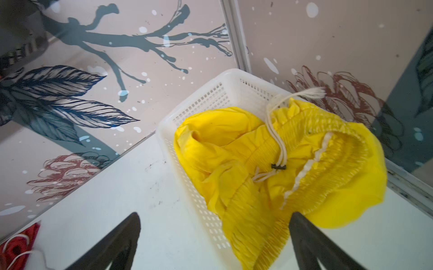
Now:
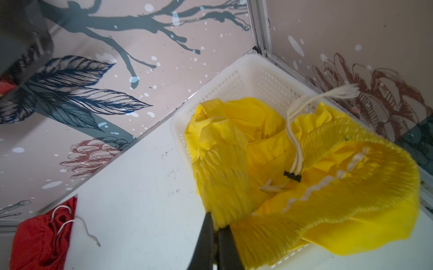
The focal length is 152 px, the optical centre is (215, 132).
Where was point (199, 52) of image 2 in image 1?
[187, 72]
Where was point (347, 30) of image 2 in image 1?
[308, 45]
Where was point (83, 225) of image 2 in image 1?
[42, 257]
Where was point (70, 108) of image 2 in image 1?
[52, 118]
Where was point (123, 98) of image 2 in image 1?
[109, 111]
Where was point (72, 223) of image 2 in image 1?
[27, 255]
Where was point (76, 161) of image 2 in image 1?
[47, 180]
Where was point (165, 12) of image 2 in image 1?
[157, 35]
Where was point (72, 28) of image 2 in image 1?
[68, 40]
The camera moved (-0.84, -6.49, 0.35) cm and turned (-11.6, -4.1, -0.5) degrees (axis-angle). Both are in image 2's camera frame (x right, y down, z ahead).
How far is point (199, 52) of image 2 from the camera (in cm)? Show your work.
Same point in image 1: (187, 72)
Lens distortion: small, but non-square pixels can throw off triangulation
Depth by eye ~ 48.3 cm
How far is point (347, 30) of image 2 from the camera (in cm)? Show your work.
Same point in image 1: (308, 45)
Lens distortion: small, but non-square pixels can throw off triangulation
Depth by eye ~ 25.5 cm
